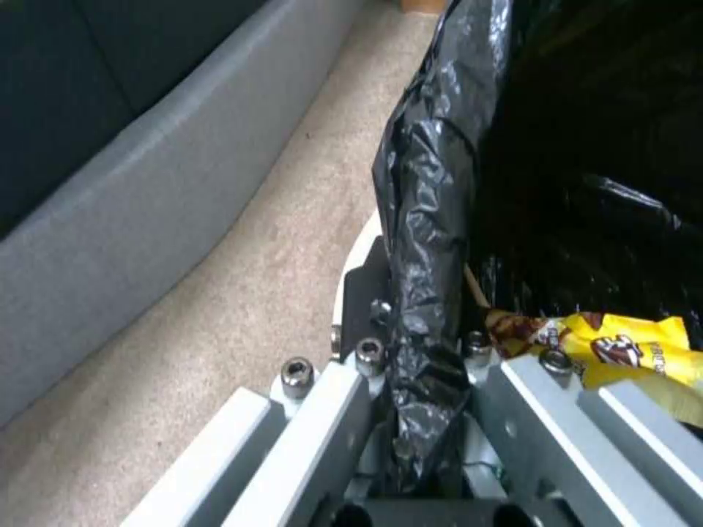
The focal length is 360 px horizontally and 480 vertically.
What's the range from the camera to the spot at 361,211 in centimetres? The depth is 55.1 centimetres.
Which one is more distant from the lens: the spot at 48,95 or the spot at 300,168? The spot at 300,168 is deeper.
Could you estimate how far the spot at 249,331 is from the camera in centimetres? Looks like 47.2 centimetres.
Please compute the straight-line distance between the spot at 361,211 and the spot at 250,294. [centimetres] Just about 19.0 centimetres.
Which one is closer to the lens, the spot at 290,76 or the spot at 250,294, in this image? Closer: the spot at 250,294
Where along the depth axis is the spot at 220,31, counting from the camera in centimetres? Somewhere near 50.8 centimetres.
